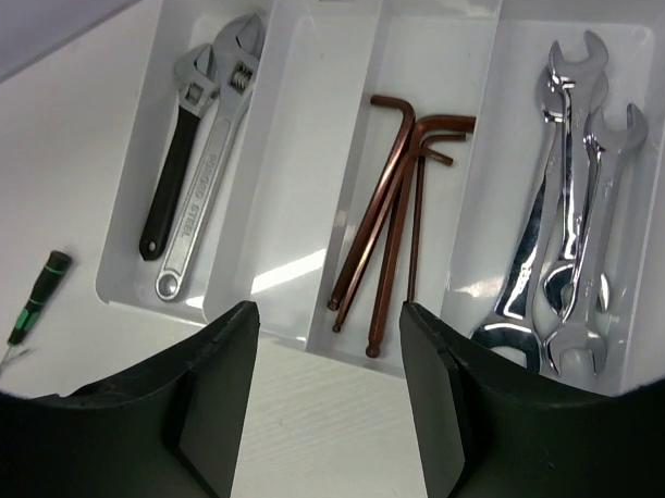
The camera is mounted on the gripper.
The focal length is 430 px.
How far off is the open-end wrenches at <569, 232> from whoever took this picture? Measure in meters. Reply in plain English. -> The camera sees the open-end wrenches at <569, 232> at a depth of 0.271 m.
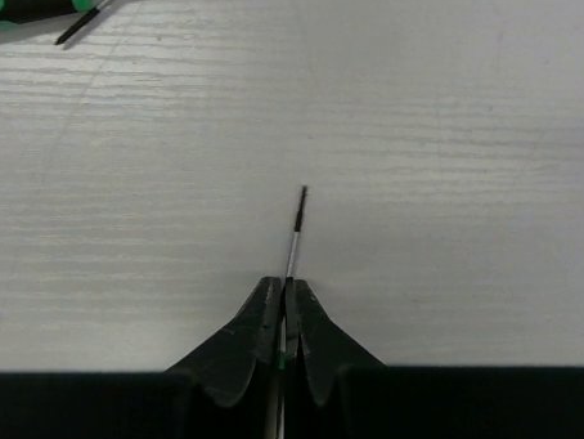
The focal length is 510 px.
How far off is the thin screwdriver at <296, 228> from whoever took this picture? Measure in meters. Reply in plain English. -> The camera sees the thin screwdriver at <296, 228> at a depth of 0.149 m.
